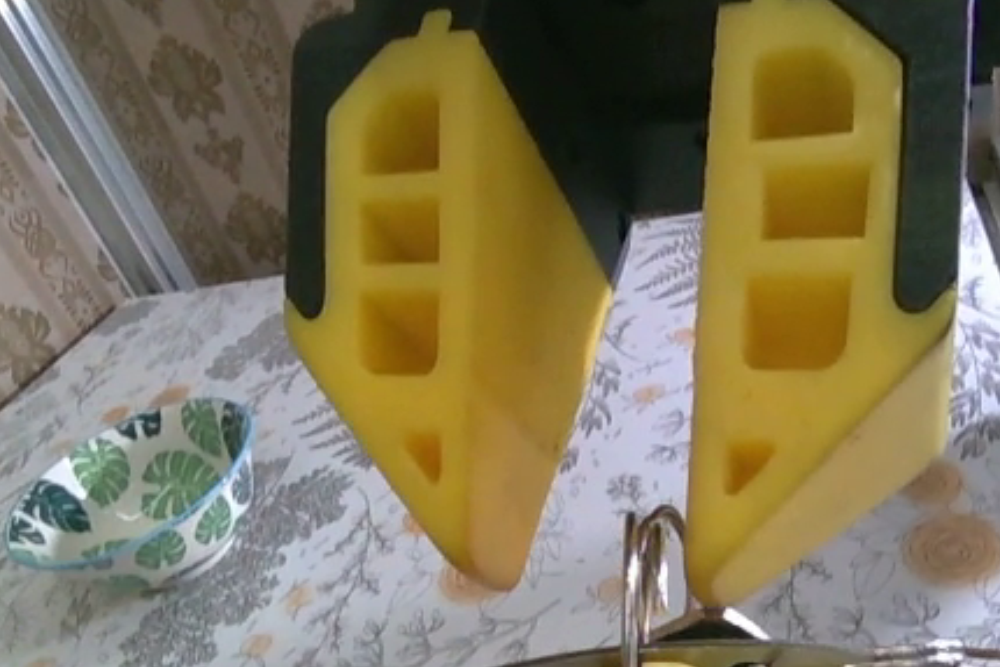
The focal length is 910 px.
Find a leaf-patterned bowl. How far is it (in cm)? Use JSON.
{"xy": [145, 500], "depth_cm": 48.8}
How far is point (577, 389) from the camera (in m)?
0.138
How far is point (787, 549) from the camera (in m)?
0.096
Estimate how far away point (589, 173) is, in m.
0.146
